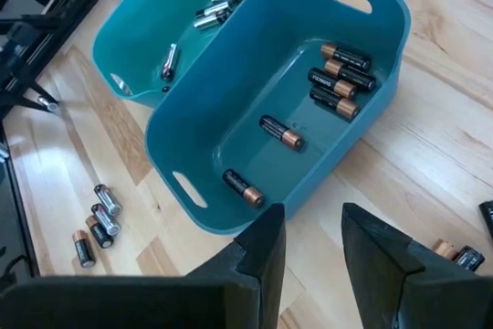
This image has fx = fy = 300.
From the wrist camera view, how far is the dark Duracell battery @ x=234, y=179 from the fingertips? 0.182 metres
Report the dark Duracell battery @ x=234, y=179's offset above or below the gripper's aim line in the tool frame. down 0.053 metres
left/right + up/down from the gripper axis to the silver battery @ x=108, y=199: left 0.224 metres and down 0.105 metres
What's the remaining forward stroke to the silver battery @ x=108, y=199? 0.225 metres
